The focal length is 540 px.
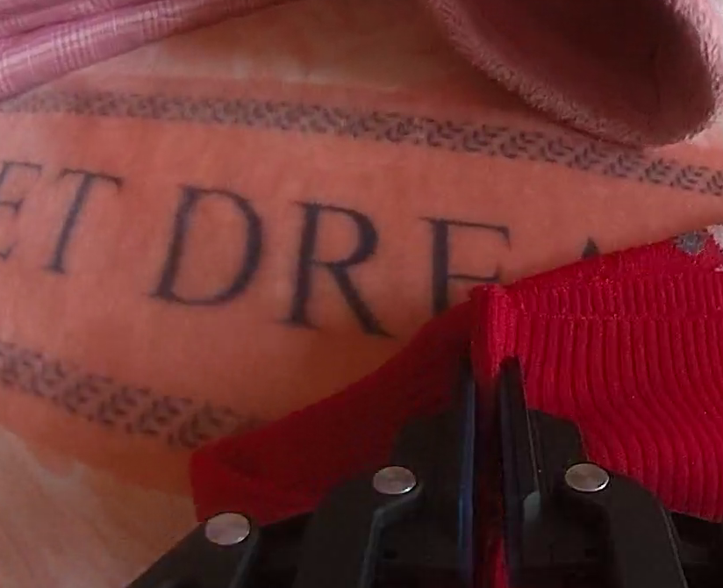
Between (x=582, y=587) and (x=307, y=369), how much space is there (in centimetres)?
9.2

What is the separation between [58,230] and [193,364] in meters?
0.074

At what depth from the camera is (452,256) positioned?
0.156m

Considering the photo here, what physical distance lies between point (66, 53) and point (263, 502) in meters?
0.199

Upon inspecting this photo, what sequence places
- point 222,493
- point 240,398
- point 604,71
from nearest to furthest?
point 222,493 → point 240,398 → point 604,71

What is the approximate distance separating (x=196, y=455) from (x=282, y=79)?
13.8 centimetres

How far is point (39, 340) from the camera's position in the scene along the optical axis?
0.485ft

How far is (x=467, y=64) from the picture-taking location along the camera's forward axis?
0.630 ft

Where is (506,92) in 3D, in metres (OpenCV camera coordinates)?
(0.052, -0.074, 0.183)

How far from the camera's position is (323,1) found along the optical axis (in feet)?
0.715

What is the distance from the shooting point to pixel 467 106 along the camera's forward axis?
0.596 feet

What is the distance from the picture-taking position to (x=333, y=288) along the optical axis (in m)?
0.154

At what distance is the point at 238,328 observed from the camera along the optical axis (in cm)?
15.0

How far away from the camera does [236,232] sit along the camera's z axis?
16.4cm

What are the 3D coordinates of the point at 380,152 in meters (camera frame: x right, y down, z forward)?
(0.006, -0.047, 0.175)

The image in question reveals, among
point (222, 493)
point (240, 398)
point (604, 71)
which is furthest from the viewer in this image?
point (604, 71)

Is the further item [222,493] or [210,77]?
[210,77]

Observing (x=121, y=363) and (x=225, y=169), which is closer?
(x=121, y=363)

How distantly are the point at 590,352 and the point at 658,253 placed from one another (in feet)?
0.134

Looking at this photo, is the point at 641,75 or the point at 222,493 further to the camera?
the point at 641,75

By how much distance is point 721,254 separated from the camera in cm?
14.0

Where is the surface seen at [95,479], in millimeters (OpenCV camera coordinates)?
(-76, 52, 131)

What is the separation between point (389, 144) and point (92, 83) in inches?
5.33
